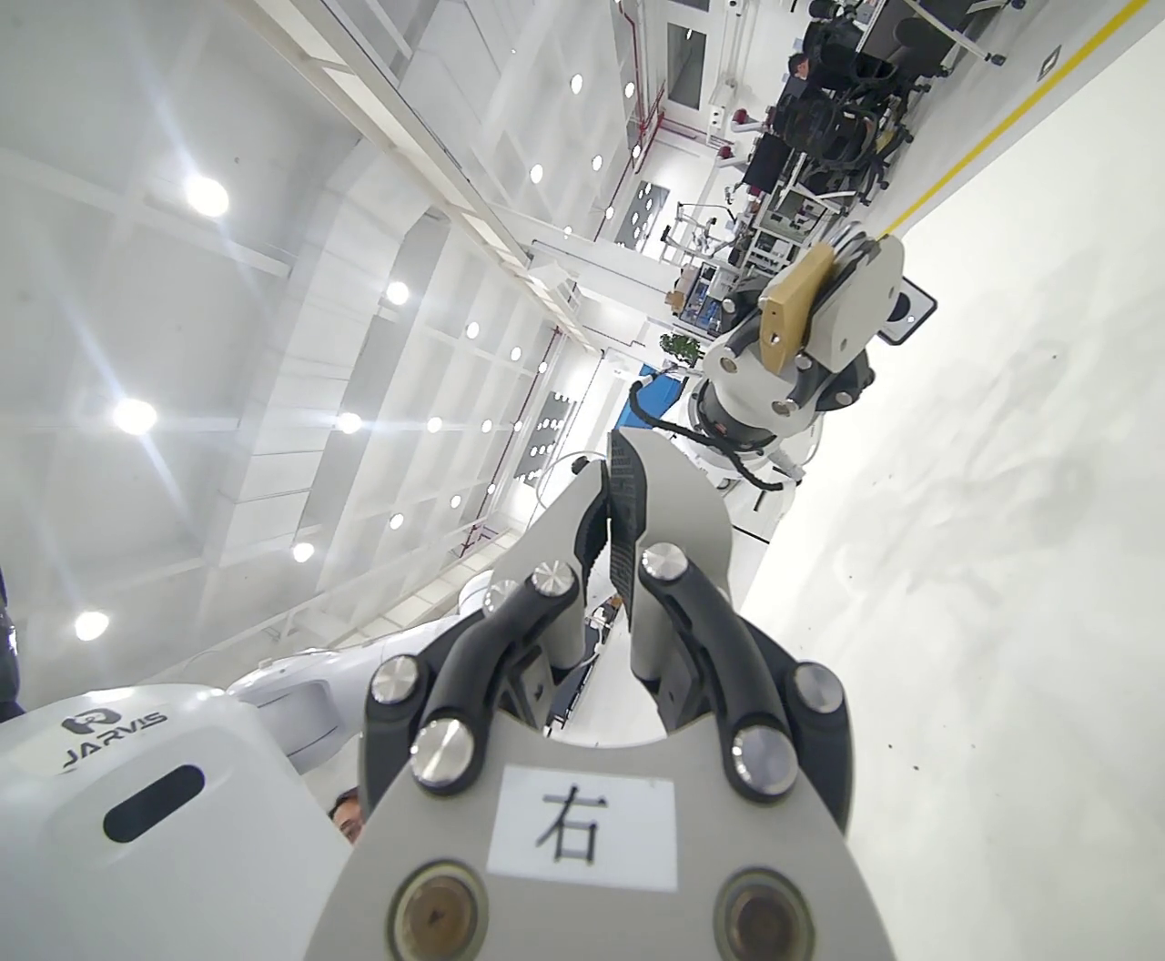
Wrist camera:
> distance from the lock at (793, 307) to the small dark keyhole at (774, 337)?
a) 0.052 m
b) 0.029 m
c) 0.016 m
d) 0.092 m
c
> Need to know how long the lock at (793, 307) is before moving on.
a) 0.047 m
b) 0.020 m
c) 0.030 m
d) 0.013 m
a
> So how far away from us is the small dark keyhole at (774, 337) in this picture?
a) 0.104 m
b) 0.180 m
b
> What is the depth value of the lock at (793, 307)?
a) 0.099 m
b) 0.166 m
b
